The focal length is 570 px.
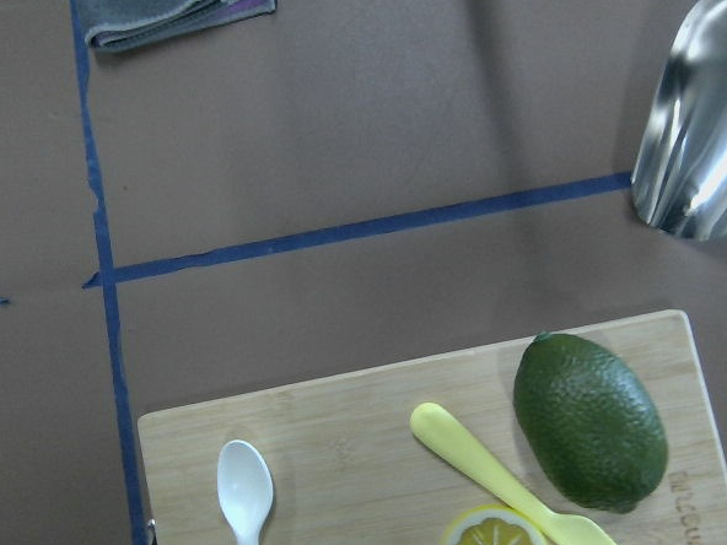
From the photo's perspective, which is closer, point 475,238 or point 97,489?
point 475,238

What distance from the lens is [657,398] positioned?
312 millimetres

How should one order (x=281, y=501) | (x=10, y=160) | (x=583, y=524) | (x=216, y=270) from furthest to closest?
(x=10, y=160) → (x=216, y=270) → (x=281, y=501) → (x=583, y=524)

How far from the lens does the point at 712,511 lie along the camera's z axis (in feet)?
0.999

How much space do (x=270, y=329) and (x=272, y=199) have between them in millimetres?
84

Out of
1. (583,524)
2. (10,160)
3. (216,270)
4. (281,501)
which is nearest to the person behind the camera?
(583,524)

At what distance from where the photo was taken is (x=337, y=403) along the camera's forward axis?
1.111 ft

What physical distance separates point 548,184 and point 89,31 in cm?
31.3

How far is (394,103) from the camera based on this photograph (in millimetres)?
362

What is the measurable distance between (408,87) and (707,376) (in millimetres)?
249

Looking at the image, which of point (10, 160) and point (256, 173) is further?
point (10, 160)

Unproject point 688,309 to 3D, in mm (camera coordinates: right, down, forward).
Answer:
(189, 22, 327)

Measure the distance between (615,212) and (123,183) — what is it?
0.318m

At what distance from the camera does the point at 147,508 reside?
0.367m

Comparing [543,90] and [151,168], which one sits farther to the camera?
[151,168]

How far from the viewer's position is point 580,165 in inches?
13.44

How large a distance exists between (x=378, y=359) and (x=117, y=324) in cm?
17.6

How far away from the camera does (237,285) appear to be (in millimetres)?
369

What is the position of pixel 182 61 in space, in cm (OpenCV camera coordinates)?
(-12.2, -14.2, 38.6)

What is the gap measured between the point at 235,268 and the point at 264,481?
13.3 cm

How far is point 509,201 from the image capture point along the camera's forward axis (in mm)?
347

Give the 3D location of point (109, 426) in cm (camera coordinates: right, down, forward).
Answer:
(-16.6, 10.1, 37.6)

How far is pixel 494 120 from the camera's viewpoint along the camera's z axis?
35.1cm
